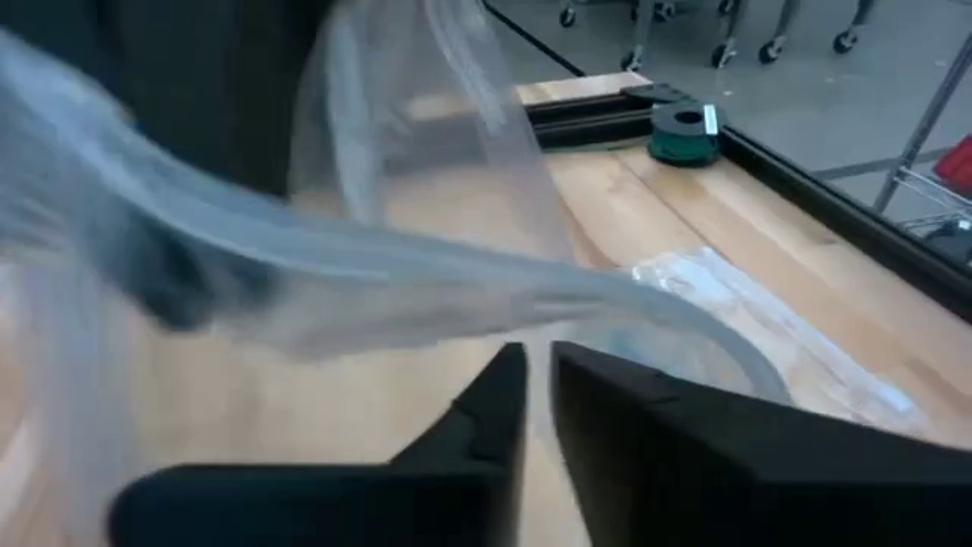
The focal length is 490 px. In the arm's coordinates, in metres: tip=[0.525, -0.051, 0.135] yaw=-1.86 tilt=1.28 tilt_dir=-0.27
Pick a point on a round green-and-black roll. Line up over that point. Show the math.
Round green-and-black roll: at (679, 129)
Spot straight below the gripper: below the picture
Error right in the picture ≈ 0.155 m
Error up in the picture ≈ 0.357 m
Picture right, in the arm's axes = (cos(yaw), sin(yaw)) = (cos(-1.86), sin(-1.86)) = (-0.285, -0.958)
Picture up, in the arm's axes = (-sin(yaw), cos(yaw)) = (0.958, -0.285)
Move = error right * picture right + error up * picture up = 0.155 * (-0.285, -0.958) + 0.357 * (0.958, -0.285) = (0.298, -0.250) m
Target = tip + move = (0.525, -0.051) + (0.298, -0.250) = (0.823, -0.301) m
Length of the move = sqrt(0.298^2 + (-0.250)^2) = 0.389 m
Lined up before moving (within 0.02 m)? 0.389 >= 0.02, so no
